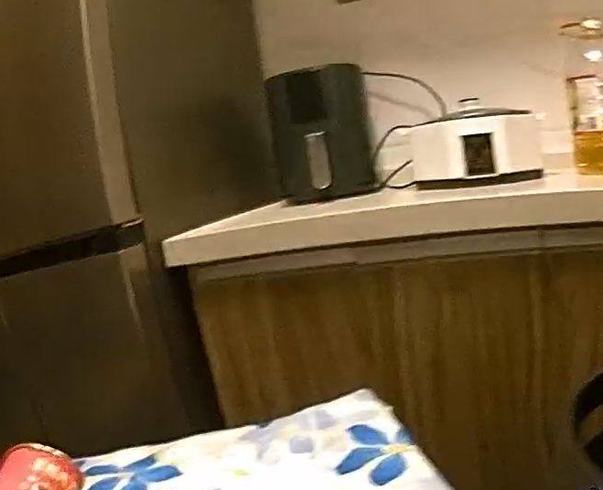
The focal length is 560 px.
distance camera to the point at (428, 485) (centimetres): 38
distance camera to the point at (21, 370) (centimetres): 103
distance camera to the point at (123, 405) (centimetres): 95
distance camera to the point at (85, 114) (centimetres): 85
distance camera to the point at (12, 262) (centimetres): 98
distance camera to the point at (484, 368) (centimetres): 84
